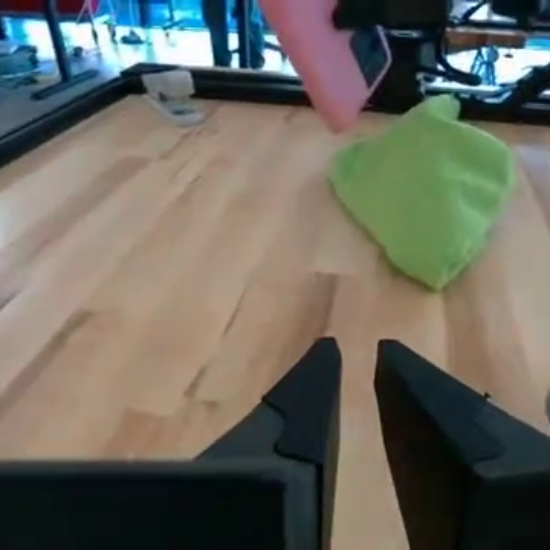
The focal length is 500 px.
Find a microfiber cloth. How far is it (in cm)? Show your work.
Position in the image: (420, 177)
Edges: (372, 235), (489, 135)
Size in the image = sqrt((489 - 372)**2 + (235 - 135)**2) = 154 px
Physical size ~ 11.9 cm
Distance from the camera = focal length * physical size / size in the image = 500 * 11.9 / 154 = 38.6 cm
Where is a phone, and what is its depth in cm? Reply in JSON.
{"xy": [341, 58], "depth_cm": 29.9}
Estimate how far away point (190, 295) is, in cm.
31.4
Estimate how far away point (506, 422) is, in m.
0.068
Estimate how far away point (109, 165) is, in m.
0.470
